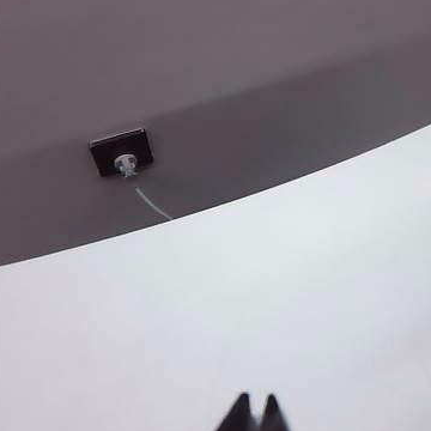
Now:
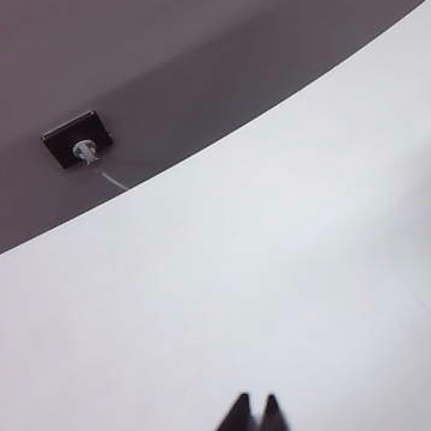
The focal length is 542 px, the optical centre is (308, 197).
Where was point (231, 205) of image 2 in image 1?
[266, 254]
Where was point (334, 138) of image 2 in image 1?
[376, 209]
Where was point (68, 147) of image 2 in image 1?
[111, 158]
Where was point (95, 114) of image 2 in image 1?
[144, 132]
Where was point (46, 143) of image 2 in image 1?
[91, 149]
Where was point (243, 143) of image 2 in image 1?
[288, 196]
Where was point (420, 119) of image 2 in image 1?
out of view
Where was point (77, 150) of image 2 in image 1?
[118, 162]
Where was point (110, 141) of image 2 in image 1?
[151, 160]
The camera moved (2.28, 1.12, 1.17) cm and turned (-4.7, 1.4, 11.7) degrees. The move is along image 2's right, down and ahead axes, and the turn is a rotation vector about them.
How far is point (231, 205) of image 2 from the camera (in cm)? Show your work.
Match in image 1: (266, 254)
Lens distortion: small
Corrected for the turn = (266, 254) rotated by (4.7, -1.4, -11.7) degrees = (261, 218)
Shift in x = 261 − 231 = 30 px
Pixels from centre = 261 − 308 = -47 px
Depth = (focal length × move right − pixels from centre × move ahead) ÷ shift = (542 × 2.28 − (-47) × 1.17) ÷ 30 = (1235.76 − (-54.99)) ÷ 30 = 1290.75 ÷ 30 = 43.0 cm
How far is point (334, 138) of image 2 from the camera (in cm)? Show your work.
Match in image 1: (376, 209)
Lens distortion: small
Corrected for the turn = (376, 209) rotated by (4.7, -1.4, -11.7) degrees = (359, 152)
Shift in x = 359 − 334 = 25 px
Pixels from centre = 359 − 308 = 51 px
Depth = (focal length × move right − pixels from centre × move ahead) ÷ shift = (542 × 2.28 − 51 × 1.17) ÷ 25 = (1235.76 − 59.67) ÷ 25 = 1176.09 ÷ 25 = 47.0 cm
